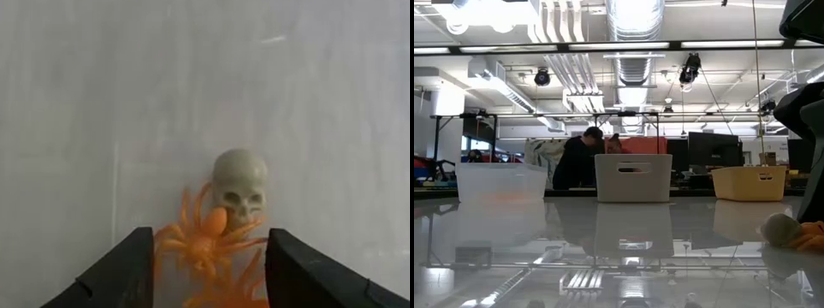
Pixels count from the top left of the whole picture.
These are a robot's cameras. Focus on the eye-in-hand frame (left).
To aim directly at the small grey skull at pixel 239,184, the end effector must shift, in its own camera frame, up.
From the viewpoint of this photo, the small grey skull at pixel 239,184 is 12 centimetres away.
